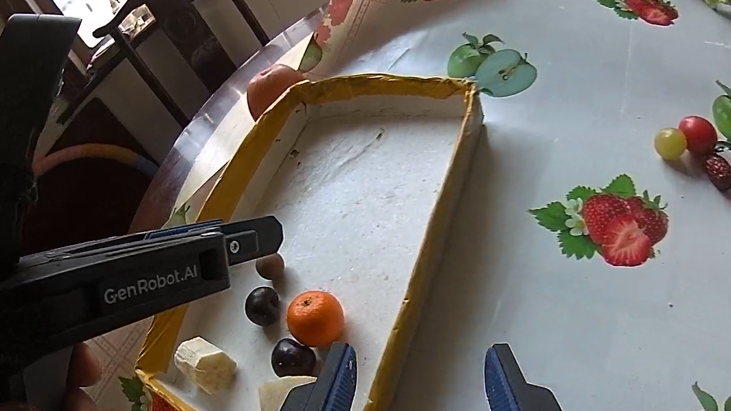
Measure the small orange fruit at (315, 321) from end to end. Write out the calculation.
True span ≈ 3.3 cm
Opposite edges: (315, 291), (315, 346)
Span in the image = 346 - 291 = 55 px
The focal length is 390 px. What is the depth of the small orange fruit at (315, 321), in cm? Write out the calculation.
Depth = focal length · true span / span in the image = 390 · 3.3 / 55 = 23.4 cm
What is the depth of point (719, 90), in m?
0.240
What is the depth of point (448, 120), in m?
0.310
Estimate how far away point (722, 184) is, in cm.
20.9
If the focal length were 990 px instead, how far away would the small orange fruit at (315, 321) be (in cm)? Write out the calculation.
Depth = focal length · true span / span in the image = 990 · 3.3 / 55 = 59.4 cm
